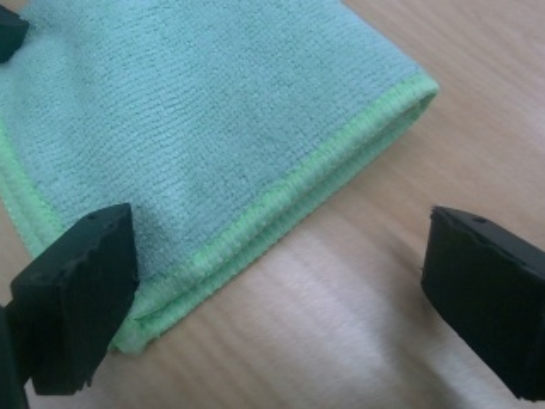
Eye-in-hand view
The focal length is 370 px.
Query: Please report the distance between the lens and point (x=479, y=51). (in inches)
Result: Approximately 5.9 inches
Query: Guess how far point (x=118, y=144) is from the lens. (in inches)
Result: Approximately 3.8 inches
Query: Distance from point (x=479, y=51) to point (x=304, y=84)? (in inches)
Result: Approximately 3.7 inches
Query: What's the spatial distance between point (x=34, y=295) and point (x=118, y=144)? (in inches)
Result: Approximately 1.9 inches
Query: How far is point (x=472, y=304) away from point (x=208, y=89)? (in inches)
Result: Approximately 3.2 inches
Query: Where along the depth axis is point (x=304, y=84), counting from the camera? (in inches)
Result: Approximately 3.9 inches
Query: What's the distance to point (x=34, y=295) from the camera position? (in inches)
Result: Approximately 2.2 inches
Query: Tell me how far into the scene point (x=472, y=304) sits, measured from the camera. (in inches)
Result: Approximately 3.1 inches
